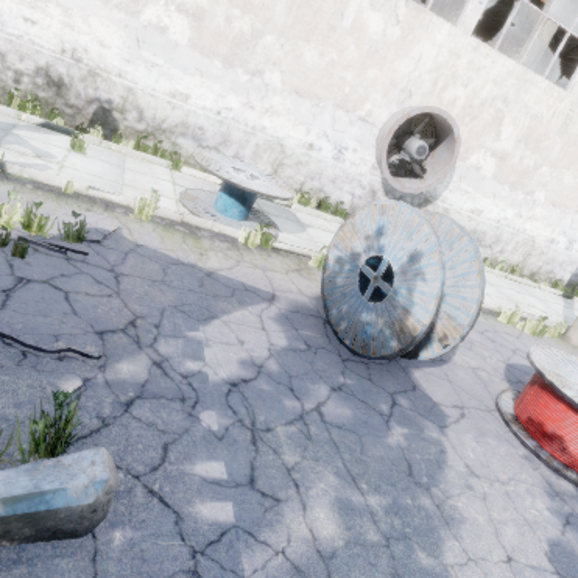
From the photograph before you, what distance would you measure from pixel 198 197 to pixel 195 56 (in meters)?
3.29

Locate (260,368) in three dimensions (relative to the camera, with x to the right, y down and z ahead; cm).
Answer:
(-31, 86, 557)

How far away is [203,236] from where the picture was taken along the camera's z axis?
27.3 ft

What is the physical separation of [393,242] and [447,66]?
26.8 feet

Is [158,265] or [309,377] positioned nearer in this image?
[309,377]

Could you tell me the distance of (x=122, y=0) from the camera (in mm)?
9811

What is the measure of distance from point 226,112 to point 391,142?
4534 mm

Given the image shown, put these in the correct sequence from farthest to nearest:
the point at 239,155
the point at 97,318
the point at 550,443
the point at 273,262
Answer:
the point at 239,155, the point at 273,262, the point at 550,443, the point at 97,318

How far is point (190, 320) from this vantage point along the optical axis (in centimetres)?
587

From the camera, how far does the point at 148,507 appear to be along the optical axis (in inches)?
139

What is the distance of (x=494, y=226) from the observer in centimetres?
1504

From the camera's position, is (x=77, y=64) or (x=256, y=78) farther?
(x=256, y=78)

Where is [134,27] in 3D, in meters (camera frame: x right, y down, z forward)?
(-3.17, -5.41, 10.09)

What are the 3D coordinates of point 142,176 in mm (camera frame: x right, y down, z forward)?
(-2870, -2227, 9774)

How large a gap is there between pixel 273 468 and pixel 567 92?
14028 mm

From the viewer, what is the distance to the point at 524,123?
44.4 feet

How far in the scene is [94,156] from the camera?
968cm

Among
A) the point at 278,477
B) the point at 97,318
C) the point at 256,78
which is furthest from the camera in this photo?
the point at 256,78

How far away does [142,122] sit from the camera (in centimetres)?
1105

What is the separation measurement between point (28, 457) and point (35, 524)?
57 centimetres

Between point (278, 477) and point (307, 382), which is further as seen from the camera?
point (307, 382)

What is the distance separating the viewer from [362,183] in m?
13.2

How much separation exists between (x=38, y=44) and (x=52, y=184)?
416 centimetres
